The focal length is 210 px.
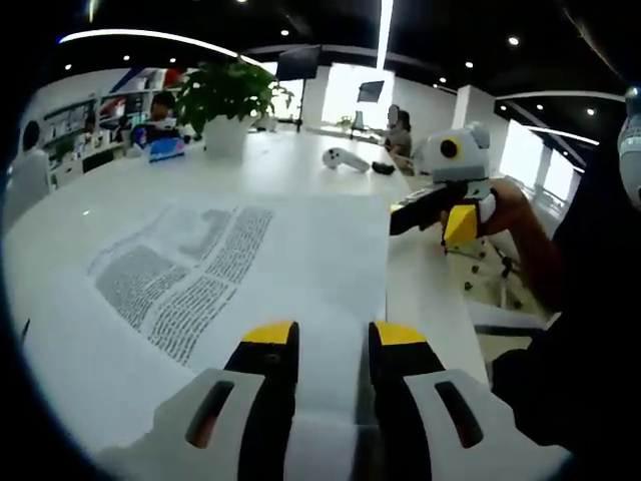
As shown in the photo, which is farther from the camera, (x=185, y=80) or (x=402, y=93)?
(x=402, y=93)

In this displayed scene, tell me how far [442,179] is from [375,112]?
498.3 centimetres

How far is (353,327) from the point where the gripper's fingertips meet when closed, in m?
0.022

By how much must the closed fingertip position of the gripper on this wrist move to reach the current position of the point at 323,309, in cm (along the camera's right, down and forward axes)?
(-0.2, 0.1, 1.8)

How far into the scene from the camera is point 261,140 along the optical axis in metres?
0.967

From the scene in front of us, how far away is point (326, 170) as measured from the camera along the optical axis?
520 millimetres

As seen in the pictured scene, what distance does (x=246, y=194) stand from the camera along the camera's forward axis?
0.318 meters

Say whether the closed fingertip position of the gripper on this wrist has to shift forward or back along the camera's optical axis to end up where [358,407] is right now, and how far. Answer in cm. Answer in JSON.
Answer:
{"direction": "back", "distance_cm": 4.0}

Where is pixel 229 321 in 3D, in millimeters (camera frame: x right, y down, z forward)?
(-65, 56, 119)

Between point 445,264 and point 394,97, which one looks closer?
point 445,264

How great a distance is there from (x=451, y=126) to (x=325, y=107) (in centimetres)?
330.7

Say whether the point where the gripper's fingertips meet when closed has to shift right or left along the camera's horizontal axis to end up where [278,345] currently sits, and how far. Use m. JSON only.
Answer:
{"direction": "left", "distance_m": 0.020}

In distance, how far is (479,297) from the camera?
127.3 centimetres

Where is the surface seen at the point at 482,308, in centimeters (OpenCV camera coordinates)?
(25.0, 12.0, 26.7)

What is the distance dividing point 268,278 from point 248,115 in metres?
0.561

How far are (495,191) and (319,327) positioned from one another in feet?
0.763

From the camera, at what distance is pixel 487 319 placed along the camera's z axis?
24.7cm

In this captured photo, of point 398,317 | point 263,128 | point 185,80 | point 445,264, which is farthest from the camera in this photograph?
point 263,128

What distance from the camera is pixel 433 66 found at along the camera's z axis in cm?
316.8

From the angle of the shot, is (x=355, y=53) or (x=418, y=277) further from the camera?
(x=355, y=53)

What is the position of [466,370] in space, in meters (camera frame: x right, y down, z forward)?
(0.100, 0.099, 0.107)

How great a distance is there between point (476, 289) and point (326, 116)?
4.737 m

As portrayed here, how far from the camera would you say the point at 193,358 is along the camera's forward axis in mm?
88

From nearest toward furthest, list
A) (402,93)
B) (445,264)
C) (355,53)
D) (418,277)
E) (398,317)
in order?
(398,317), (418,277), (445,264), (355,53), (402,93)

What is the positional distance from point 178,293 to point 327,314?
112 mm

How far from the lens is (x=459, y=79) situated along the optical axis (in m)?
3.229

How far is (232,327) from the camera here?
0.115 metres
